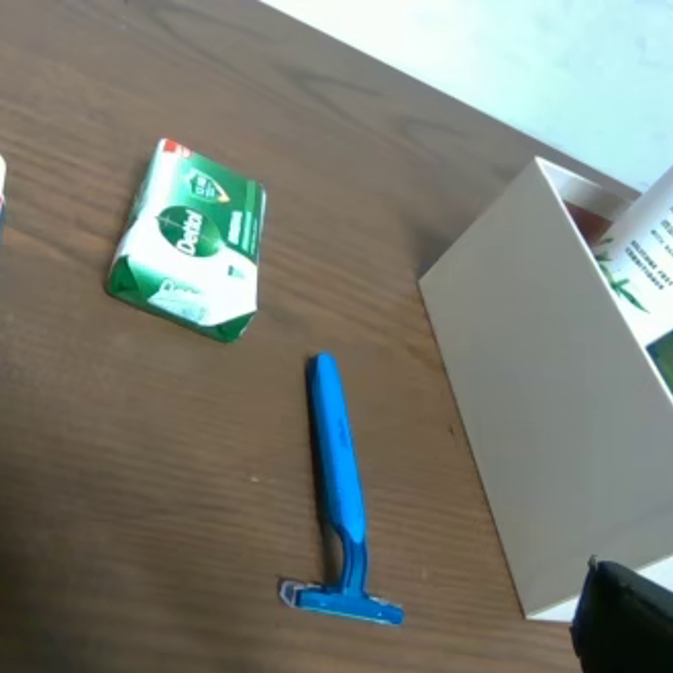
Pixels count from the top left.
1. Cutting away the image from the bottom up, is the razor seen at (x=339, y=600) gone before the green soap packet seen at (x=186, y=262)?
Yes.
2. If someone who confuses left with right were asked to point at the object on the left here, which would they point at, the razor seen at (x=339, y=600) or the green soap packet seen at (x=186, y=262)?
The razor.
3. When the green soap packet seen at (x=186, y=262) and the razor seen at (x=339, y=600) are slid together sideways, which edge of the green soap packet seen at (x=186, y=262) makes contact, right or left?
Right.
